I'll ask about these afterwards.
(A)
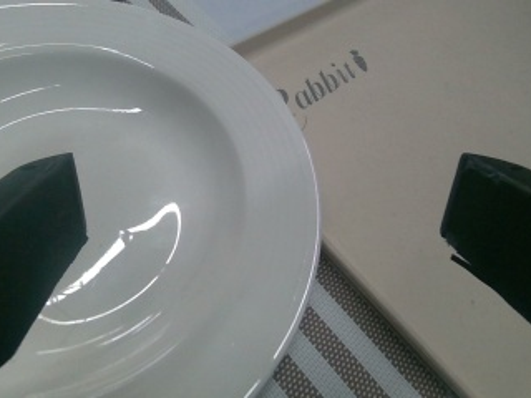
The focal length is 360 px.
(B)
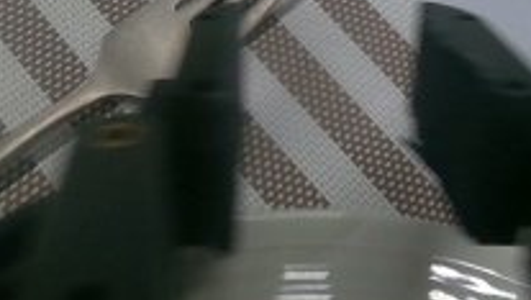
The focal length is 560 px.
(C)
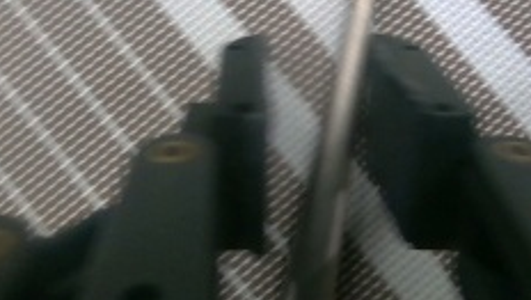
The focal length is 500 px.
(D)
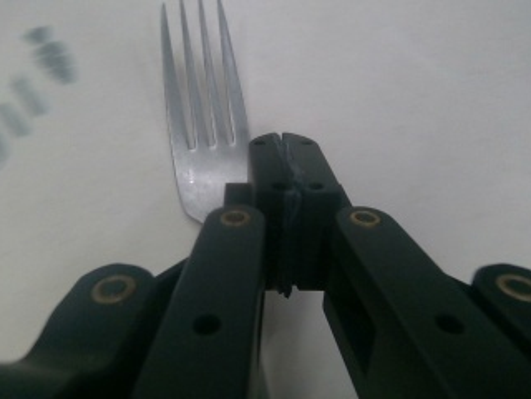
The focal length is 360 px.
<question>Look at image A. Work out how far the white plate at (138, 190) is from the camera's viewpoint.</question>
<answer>That's 16.7 cm.</answer>
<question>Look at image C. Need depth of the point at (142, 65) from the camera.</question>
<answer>Roughly 10.7 cm.</answer>
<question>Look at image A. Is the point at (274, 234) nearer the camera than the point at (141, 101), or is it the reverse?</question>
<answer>The nearer one is the point at (274, 234).</answer>
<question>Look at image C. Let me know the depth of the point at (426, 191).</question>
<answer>Approximately 7.6 cm.</answer>
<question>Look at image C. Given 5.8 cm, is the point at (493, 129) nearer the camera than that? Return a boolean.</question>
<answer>false</answer>
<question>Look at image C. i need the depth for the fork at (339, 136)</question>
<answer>Around 9.3 cm.</answer>
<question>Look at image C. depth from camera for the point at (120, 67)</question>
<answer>Roughly 10.7 cm.</answer>
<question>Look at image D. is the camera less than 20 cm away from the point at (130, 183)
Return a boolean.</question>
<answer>true</answer>
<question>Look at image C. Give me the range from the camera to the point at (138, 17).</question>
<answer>It's about 10.8 cm away.</answer>
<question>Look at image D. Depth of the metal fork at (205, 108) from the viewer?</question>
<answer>About 10.9 cm.</answer>
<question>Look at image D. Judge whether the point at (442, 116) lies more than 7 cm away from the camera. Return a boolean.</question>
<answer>true</answer>
